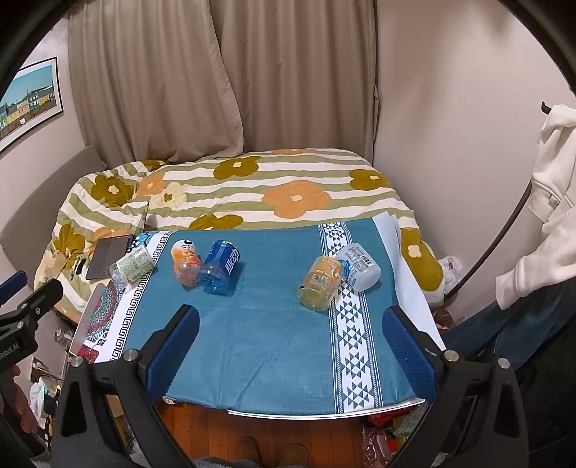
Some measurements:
(1) Quick one: depth of the spot at (192, 288) in centimetres? No need to be exact. Digits only.
Solution: 42
(2) How far back from the lens is the spot at (245, 304) in centimetres? No need to be exact. Digits only.
Solution: 39
(3) Could you estimate how far the spot at (152, 202) is from the camera in centimetres? No need to be exact. Digits only.
Solution: 102
(4) The spot at (350, 205): less than 53 cm from camera? Return a boolean.
Solution: False
(5) Is the spot at (154, 177) less than 76 cm from the camera? Return a boolean.
Solution: False
(6) How far does the camera sit from the spot at (250, 299) in centimetres? No need to be exact. Digits only.
Solution: 40
(7) From the camera, how far is the spot at (476, 266) in centimetres? No need to be exact. Digits only.
Solution: 45
